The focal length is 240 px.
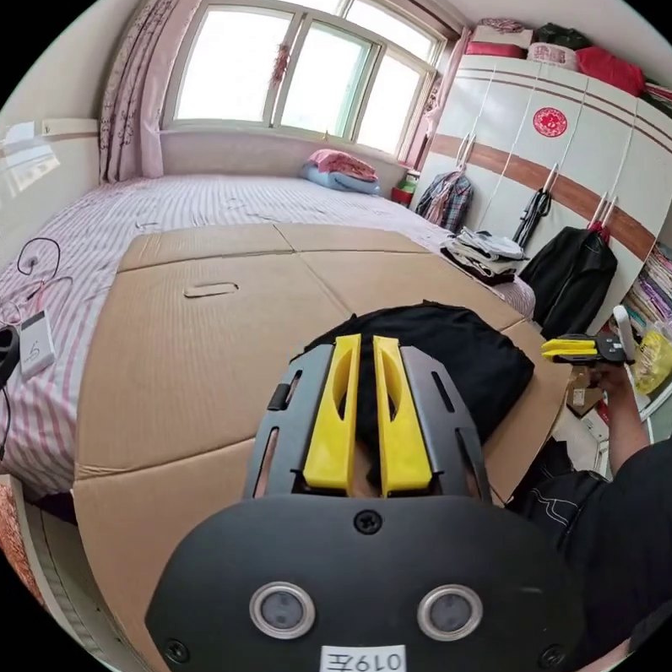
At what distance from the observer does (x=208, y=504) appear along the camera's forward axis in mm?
229

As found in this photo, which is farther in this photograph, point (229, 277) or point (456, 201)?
point (456, 201)

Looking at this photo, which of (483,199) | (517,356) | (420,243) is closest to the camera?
(517,356)

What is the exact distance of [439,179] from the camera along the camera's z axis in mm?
2513

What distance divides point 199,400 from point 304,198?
1.720 m

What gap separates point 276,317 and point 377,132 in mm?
3884

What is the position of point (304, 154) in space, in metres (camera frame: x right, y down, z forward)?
(-0.424, -2.137, 2.350)

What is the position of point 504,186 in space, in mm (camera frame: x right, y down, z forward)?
(1872, -1721, 1956)

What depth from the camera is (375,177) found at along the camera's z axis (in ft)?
7.894

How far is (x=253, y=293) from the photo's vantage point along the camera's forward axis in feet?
1.903

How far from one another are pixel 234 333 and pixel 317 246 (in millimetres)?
574

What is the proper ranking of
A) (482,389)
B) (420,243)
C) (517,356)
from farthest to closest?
(420,243)
(517,356)
(482,389)

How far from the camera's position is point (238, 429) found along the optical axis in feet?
1.044

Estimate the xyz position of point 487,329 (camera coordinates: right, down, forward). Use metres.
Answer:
(0.463, -0.020, 0.637)

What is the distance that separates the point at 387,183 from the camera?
123.87 inches

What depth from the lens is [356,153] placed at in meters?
2.637

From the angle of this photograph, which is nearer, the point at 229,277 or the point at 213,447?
the point at 213,447

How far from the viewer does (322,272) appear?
0.739 metres

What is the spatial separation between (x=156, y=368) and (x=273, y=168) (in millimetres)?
2802

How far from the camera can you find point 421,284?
83.4cm

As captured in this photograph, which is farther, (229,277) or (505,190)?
(505,190)

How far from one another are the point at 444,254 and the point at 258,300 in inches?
48.15

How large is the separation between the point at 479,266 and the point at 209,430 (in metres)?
1.386
